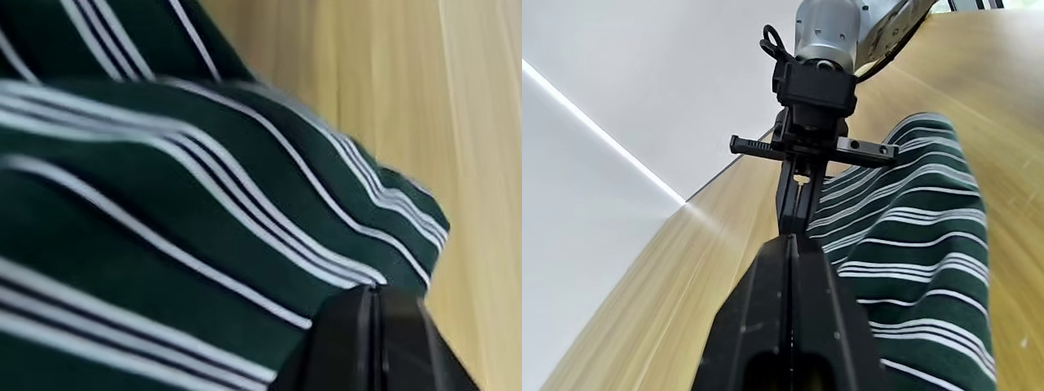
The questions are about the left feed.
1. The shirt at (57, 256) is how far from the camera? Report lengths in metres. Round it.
~0.11 m.
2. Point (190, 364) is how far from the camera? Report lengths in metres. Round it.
~0.12 m.
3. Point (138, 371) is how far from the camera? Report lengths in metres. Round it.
~0.11 m.
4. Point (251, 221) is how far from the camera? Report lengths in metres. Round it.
~0.15 m.
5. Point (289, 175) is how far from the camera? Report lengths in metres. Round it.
~0.16 m.
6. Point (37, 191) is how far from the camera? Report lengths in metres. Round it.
~0.11 m.
